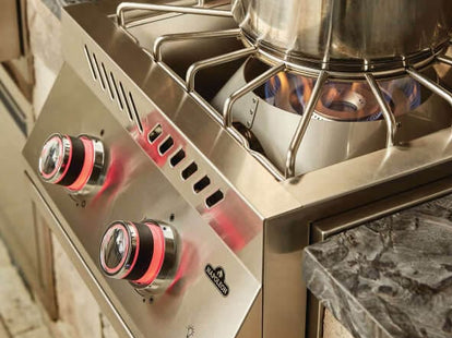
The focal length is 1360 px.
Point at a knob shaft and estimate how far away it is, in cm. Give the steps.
Position in the image: (140, 253)
Endpoints: (100, 243), (176, 263)
Span in the image = √((176 − 100)² + (263 − 243)²) = 79 px
Actual span ≈ 8.7 cm
Depth = focal length × actual span / span in the image = 1360 × 8.7 / 79 = 149.8 cm
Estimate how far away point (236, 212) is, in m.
1.427
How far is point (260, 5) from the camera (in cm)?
158.3
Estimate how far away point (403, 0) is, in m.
1.528
